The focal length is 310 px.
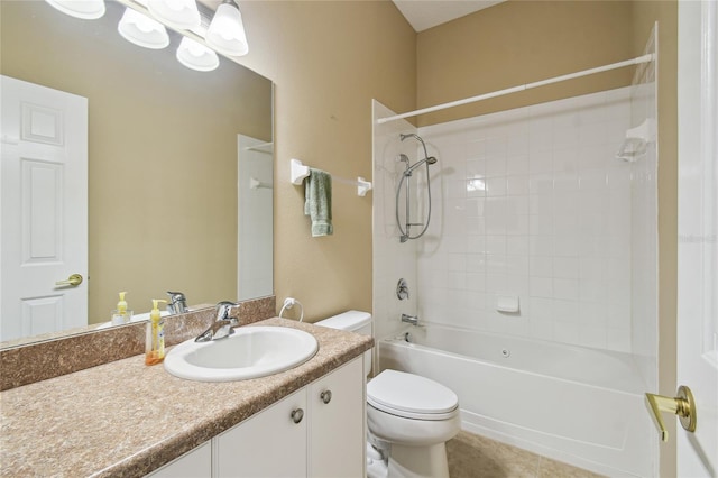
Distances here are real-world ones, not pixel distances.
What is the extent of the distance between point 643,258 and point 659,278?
15.6 inches

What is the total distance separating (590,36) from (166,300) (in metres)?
3.00

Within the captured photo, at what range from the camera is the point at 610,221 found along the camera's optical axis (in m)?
2.12

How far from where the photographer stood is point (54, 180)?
0.83 meters

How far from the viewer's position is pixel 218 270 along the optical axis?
4.17 ft

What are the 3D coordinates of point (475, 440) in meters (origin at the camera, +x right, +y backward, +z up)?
(0.70, -1.89, -1.21)

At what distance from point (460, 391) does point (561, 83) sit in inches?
88.7

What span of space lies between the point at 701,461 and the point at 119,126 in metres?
1.46

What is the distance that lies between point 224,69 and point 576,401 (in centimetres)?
234

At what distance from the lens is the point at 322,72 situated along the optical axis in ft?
5.90

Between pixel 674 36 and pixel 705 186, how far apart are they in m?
1.18

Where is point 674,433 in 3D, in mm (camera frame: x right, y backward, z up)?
(1020, -1013, -629)

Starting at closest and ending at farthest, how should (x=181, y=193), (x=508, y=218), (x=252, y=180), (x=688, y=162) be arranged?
(x=688, y=162) < (x=181, y=193) < (x=252, y=180) < (x=508, y=218)

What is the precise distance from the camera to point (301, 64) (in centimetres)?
165

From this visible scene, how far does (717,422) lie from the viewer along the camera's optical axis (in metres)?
0.37

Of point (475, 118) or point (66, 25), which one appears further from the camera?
point (475, 118)

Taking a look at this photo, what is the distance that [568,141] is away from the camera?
7.34ft

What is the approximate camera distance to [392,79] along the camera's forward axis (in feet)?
8.19

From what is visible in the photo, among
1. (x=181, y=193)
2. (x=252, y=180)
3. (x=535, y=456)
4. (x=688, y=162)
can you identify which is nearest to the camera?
(x=688, y=162)

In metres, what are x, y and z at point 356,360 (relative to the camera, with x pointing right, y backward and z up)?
(-0.01, -1.06, -0.41)

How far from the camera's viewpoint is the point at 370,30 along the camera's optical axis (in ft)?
7.29

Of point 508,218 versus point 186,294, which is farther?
point 508,218

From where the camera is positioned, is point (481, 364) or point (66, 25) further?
point (481, 364)
